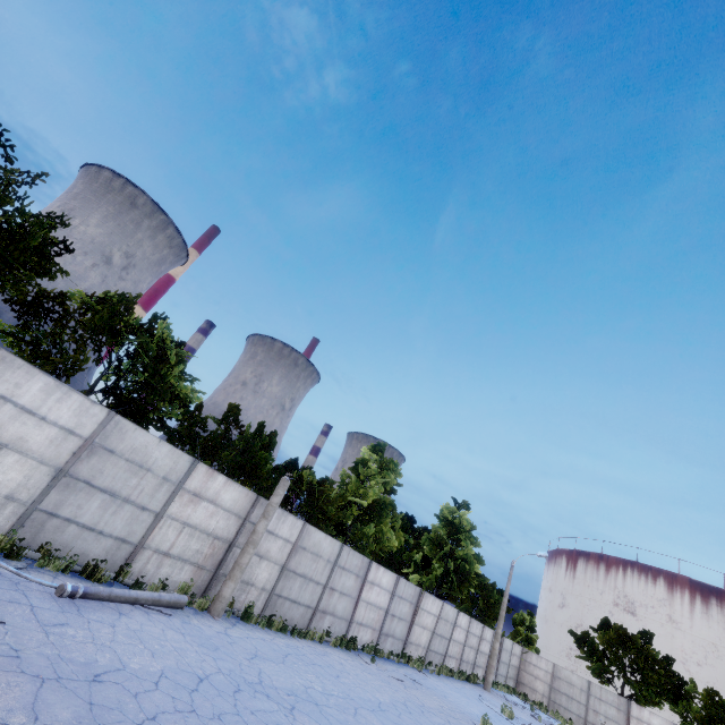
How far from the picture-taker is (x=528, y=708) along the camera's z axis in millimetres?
27188

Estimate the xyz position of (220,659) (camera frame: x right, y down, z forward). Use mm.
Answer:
(-3383, 7075, 8625)

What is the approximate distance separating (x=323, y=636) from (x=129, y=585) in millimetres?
8805

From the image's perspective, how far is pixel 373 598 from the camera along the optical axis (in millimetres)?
19094

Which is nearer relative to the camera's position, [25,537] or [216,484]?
[25,537]

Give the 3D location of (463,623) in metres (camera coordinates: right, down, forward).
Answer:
(7.46, 19.22, 26.69)

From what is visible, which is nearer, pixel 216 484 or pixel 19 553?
pixel 19 553

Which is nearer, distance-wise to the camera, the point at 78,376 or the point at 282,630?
the point at 282,630

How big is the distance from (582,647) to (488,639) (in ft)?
43.9

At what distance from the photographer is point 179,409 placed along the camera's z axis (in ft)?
59.8

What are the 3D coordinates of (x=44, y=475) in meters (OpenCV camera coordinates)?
(-8.13, 2.88, 9.27)

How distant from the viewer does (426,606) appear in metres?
22.5

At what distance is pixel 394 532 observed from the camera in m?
21.3

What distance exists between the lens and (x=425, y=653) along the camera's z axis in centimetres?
2266

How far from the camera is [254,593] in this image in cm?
1376

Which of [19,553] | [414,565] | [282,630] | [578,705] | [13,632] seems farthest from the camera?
[578,705]

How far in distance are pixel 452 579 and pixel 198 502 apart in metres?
24.0

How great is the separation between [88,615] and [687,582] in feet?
361

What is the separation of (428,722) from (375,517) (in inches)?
428

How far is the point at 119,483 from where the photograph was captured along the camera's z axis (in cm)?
1052

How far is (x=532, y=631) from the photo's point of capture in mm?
38031

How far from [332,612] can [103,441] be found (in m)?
12.9

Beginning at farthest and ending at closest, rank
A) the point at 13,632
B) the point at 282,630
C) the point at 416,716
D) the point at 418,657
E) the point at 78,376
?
the point at 78,376, the point at 418,657, the point at 282,630, the point at 416,716, the point at 13,632
